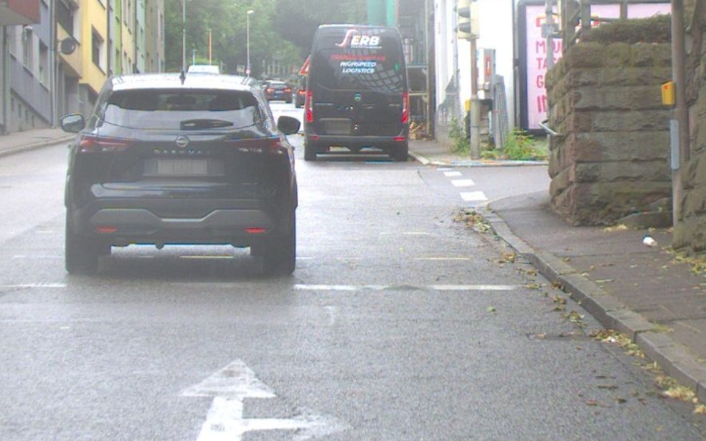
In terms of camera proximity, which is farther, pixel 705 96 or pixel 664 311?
pixel 705 96

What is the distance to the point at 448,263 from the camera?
2322cm

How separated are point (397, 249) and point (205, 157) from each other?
459 cm

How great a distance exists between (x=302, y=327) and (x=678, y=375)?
10.3 feet

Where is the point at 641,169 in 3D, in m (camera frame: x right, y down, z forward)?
(2.96, -0.51, 28.09)

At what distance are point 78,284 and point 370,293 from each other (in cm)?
215

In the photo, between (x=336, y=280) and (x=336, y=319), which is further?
(x=336, y=280)

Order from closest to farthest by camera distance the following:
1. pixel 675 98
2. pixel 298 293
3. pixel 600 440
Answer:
pixel 600 440
pixel 298 293
pixel 675 98

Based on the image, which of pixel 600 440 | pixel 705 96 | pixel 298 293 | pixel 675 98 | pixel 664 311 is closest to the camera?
pixel 600 440

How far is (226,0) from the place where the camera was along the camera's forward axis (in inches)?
814

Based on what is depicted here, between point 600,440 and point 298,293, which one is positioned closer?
point 600,440

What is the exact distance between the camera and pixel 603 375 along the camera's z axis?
14917 mm

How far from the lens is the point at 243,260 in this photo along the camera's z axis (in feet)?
67.9

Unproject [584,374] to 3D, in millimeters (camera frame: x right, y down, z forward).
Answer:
(1252, 826, 14856)

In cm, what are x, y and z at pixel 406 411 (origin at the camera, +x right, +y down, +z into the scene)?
(25, 90, 1305)

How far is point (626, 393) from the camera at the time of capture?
1392cm

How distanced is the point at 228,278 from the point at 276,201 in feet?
2.24

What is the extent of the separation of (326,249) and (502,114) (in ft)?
92.4

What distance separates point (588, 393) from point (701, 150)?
10.3 metres

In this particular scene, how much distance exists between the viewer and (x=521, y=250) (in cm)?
2504

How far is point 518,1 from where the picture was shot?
56.3 m

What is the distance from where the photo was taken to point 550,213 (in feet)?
97.2

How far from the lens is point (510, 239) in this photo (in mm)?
26920
